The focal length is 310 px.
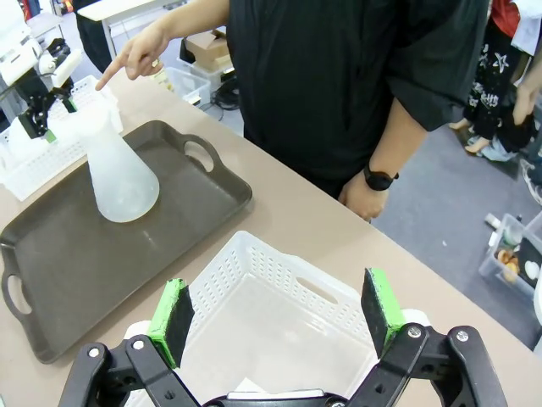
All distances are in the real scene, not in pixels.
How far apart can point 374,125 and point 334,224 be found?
0.18 meters

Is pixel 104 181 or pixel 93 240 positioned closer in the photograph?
pixel 104 181

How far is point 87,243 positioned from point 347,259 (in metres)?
0.39

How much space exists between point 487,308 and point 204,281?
1.51m

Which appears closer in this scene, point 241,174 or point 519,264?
point 241,174

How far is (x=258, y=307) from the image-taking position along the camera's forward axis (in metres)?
0.36

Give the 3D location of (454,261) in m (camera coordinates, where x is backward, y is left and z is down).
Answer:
(-1.377, -0.941, 0.260)

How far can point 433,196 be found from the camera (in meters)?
1.63

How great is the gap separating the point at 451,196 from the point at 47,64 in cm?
192.3

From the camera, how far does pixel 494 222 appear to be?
4.836 feet

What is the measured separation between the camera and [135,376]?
8.1 cm

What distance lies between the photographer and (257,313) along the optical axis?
0.36 meters

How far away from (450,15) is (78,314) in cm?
62.5

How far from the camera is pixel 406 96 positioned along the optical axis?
0.39m

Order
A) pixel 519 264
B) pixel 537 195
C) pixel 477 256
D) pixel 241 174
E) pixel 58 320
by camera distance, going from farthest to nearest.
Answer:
pixel 537 195 → pixel 477 256 → pixel 519 264 → pixel 241 174 → pixel 58 320

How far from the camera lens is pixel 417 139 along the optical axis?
0.43m

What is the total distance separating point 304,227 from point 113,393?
37.4 cm

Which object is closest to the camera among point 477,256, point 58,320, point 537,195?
point 58,320

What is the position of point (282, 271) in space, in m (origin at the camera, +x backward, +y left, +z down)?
(-0.336, -0.012, 0.067)

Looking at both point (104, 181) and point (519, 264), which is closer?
point (104, 181)

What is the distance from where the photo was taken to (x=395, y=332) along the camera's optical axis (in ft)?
0.29

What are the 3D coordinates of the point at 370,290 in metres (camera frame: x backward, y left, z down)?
(-0.117, -0.040, 0.032)

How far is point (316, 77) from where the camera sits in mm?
421
